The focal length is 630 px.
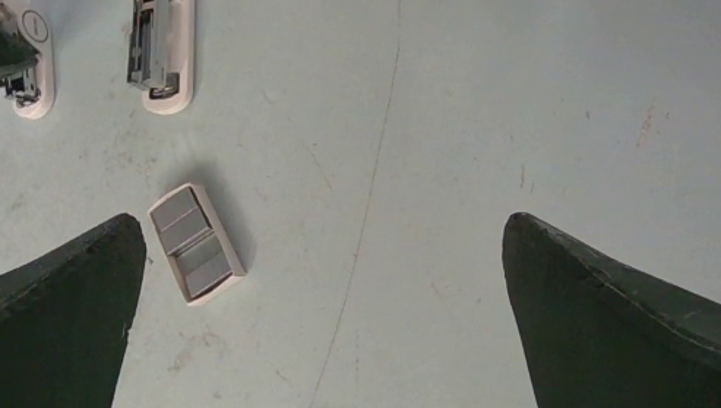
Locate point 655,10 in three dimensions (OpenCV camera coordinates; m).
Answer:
(0.128, -0.084, 0.273)

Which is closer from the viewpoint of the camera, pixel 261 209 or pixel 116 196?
pixel 261 209

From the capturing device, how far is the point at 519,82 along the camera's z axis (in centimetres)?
28.7

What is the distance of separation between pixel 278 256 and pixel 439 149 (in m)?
0.094

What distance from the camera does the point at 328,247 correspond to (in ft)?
1.001

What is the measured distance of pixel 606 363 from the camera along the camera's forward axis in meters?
0.099

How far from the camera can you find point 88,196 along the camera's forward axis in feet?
1.161

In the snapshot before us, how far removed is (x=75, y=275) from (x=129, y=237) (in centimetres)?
3.1

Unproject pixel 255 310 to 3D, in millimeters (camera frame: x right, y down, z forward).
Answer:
(-52, 52, 312)

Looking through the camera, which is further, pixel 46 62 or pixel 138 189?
pixel 46 62

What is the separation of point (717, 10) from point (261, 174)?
8.62 inches

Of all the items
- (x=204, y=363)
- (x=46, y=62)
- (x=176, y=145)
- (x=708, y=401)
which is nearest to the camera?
(x=708, y=401)

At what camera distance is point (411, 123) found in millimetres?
300

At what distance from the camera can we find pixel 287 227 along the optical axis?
1.027ft

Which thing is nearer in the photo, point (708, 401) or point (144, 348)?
point (708, 401)

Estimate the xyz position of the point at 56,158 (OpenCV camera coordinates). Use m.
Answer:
(-0.182, -0.027, 0.365)

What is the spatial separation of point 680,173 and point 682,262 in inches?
1.42

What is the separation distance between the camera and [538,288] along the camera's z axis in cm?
12.7

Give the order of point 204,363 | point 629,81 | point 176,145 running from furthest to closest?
point 176,145 → point 204,363 → point 629,81

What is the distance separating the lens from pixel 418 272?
0.290 meters

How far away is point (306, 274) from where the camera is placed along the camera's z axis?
30.7 centimetres

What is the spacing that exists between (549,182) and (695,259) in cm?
6.3

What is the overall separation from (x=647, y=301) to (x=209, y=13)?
0.306 meters
